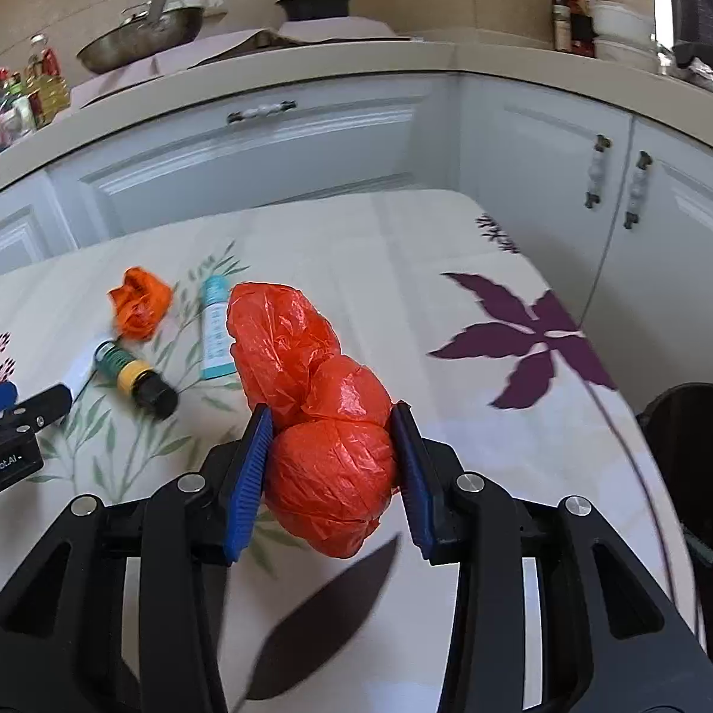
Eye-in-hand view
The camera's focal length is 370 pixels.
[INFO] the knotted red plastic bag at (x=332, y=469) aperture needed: 4 cm.
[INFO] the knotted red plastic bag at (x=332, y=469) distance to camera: 9 cm.
